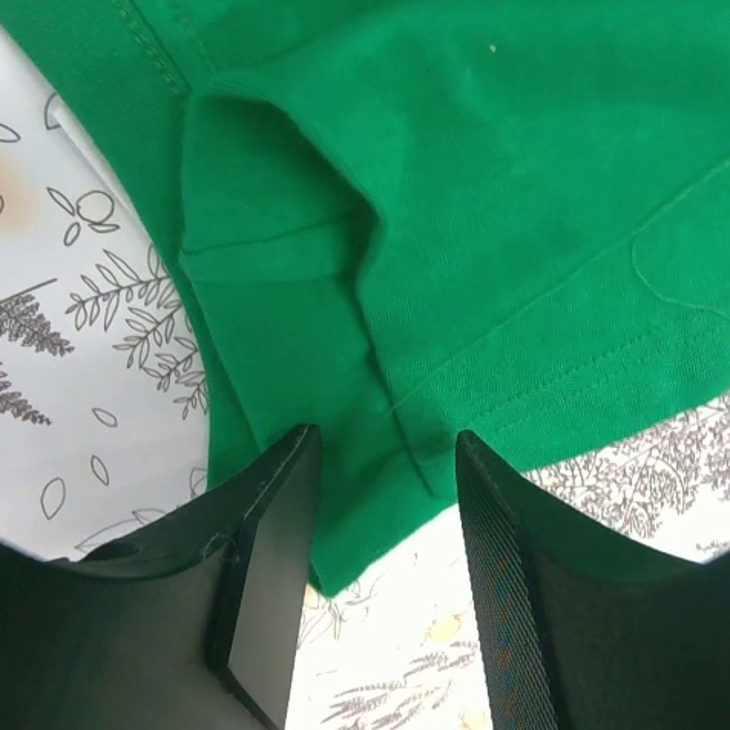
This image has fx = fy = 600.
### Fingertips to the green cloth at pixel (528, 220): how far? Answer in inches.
2.5 in

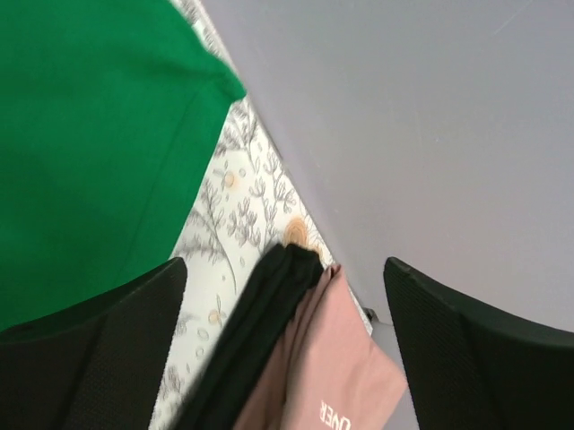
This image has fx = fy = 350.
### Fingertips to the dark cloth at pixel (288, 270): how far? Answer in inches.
5.1 in

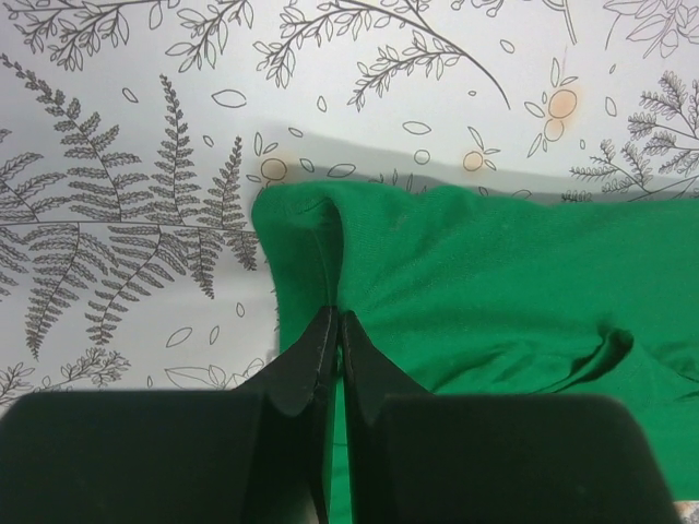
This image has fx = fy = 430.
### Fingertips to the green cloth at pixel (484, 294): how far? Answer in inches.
2.8 in

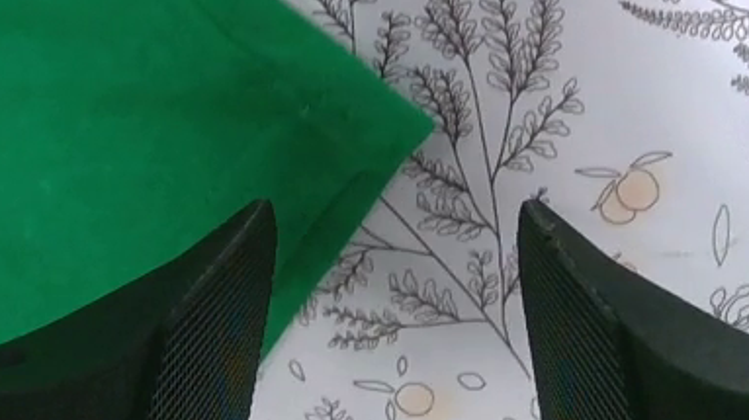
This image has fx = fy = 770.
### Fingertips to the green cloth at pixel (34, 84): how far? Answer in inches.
3.0 in

